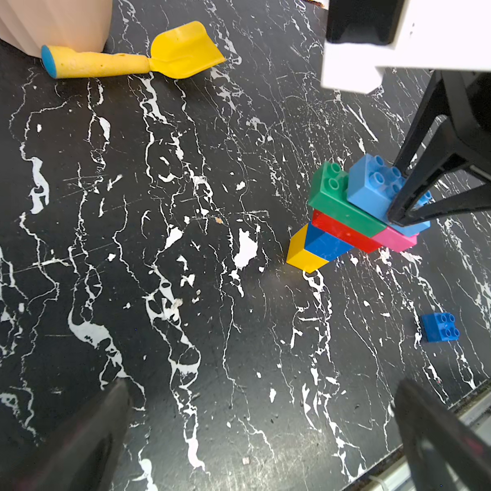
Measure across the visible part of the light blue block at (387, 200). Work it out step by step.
True span ≈ 3.4 cm
Edges: (377, 218), (402, 177)
Apparent span = √((402 - 377)² + (218 - 177)²) = 48 px
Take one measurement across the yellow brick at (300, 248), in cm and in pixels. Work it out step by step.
True span ≈ 4.3 cm
Edges: (293, 236), (313, 271)
Apparent span = √((313 - 293)² + (271 - 236)²) = 40 px
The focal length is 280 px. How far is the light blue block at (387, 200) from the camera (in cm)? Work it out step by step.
Depth = focal length · true span / apparent span = 280 · 3.4 / 48 = 19.8 cm
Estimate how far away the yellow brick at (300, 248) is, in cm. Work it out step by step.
Depth = focal length · true span / apparent span = 280 · 4.3 / 40 = 30.1 cm
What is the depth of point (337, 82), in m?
0.135
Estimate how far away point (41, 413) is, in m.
0.181
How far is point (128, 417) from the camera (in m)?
0.095
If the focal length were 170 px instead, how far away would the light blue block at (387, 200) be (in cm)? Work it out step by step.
Depth = focal length · true span / apparent span = 170 · 3.4 / 48 = 12.0 cm
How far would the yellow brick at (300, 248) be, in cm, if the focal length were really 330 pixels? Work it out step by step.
Depth = focal length · true span / apparent span = 330 · 4.3 / 40 = 35.5 cm
